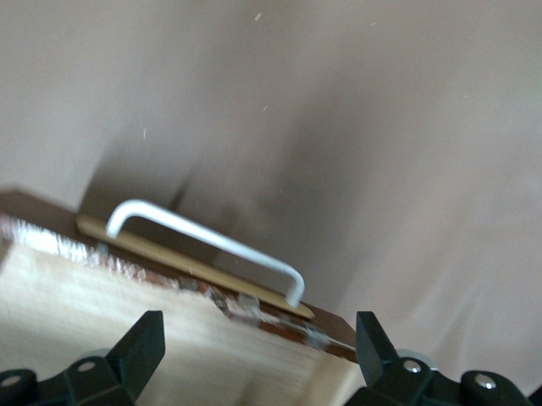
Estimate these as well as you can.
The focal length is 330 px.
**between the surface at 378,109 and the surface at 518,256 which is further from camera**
surface at 518,256

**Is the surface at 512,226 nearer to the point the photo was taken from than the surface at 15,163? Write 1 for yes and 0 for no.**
0

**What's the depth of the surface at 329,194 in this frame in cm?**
44.1

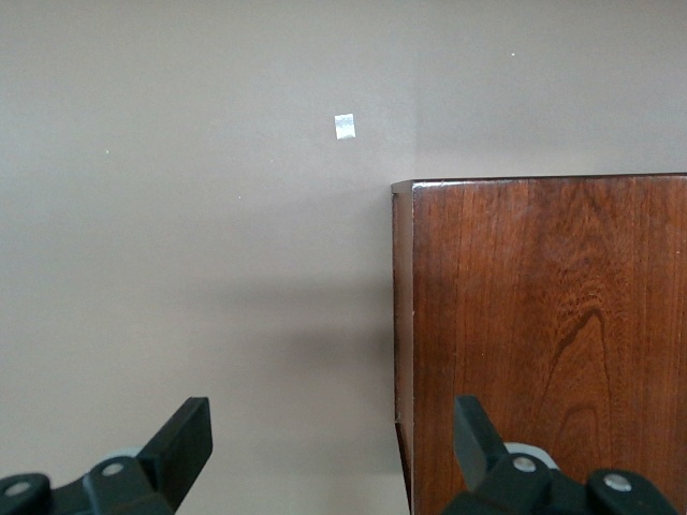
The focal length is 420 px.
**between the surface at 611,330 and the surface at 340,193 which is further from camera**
surface at 340,193

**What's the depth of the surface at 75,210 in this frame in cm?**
56.1

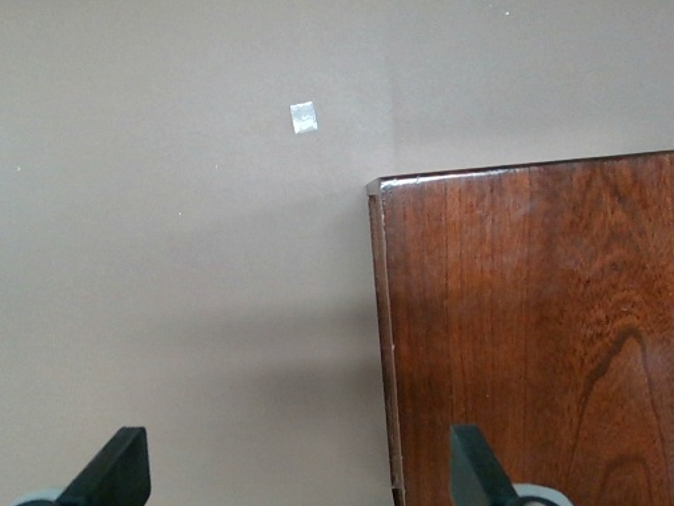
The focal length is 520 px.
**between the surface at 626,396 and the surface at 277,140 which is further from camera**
surface at 277,140

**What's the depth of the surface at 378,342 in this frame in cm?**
56.3

